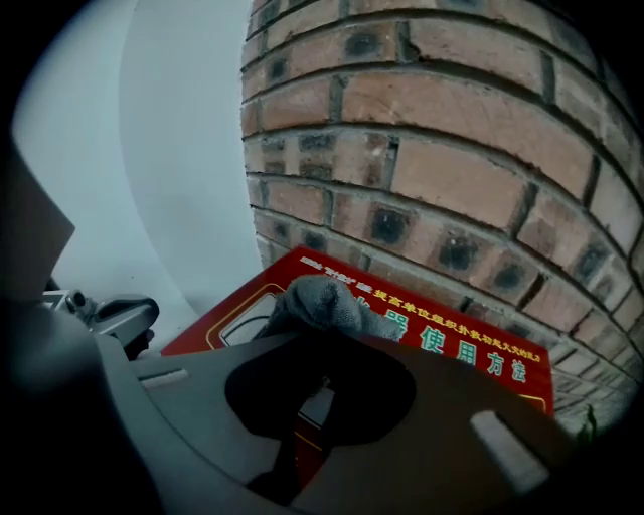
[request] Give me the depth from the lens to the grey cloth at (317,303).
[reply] Depth: 10.1 cm.
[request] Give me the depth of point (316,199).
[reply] Depth: 17.9 cm.
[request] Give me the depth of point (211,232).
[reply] Depth: 23.0 cm.
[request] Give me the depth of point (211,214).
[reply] Depth: 21.8 cm.
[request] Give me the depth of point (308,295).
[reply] Depth: 10.3 cm.
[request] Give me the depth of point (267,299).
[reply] Depth: 13.5 cm.
